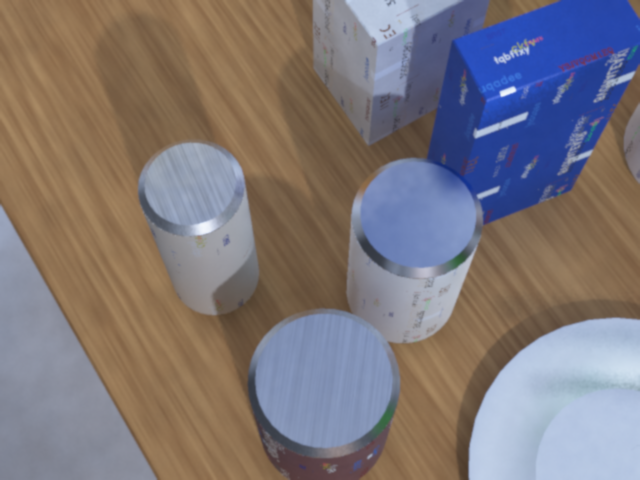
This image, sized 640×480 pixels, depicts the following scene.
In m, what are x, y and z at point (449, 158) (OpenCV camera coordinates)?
(0.071, -0.045, 0.562)

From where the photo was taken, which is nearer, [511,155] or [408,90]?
[511,155]

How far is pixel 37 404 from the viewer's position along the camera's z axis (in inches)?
55.66

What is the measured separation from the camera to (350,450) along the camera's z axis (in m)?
0.480

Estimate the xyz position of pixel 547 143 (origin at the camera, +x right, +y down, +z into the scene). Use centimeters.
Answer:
(12.4, -5.3, 55.6)

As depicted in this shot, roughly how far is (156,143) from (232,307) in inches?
5.03

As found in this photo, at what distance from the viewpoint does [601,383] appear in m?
0.596

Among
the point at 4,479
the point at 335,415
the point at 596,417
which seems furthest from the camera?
the point at 4,479

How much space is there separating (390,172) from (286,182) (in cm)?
14.5

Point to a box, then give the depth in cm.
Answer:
(533, 99), 49.4 cm

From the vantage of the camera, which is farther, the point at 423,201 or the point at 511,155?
the point at 511,155

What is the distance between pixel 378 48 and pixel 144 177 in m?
0.148

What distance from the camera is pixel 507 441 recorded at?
57.8cm

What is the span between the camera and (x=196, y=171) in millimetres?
505

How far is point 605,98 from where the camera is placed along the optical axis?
1.742 ft

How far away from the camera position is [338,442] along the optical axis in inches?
18.86

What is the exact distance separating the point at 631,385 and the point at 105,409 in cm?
95.7

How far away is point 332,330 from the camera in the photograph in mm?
499
